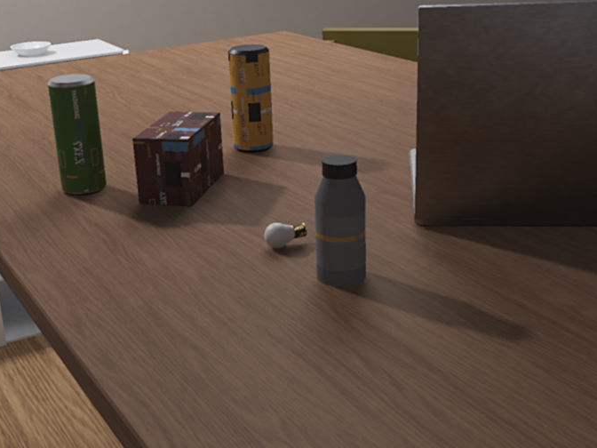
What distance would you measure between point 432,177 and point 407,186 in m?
0.144

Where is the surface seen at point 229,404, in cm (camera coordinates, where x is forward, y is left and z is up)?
(62.2, 4.8, -12.5)

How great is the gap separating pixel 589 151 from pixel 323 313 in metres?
0.316

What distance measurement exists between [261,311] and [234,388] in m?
0.120

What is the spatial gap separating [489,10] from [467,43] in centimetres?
3.5

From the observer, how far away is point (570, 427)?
1.925ft

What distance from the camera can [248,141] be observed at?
1.170 m

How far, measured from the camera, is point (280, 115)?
135.8cm

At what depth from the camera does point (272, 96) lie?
1.473 meters

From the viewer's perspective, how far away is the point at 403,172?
1080mm

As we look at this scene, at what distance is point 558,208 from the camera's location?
89.6 centimetres

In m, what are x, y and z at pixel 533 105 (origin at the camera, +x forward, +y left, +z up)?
(0.850, -0.219, 0.111)

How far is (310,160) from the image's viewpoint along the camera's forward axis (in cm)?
114.0

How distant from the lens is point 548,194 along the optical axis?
89.0 cm

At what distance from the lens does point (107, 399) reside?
0.634 meters

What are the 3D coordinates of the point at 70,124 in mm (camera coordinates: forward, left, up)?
(1007, 257, 113)

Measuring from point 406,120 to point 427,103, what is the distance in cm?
44.7

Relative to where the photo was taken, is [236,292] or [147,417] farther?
[236,292]

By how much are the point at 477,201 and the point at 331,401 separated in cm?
34.9

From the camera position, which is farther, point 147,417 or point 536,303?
point 536,303
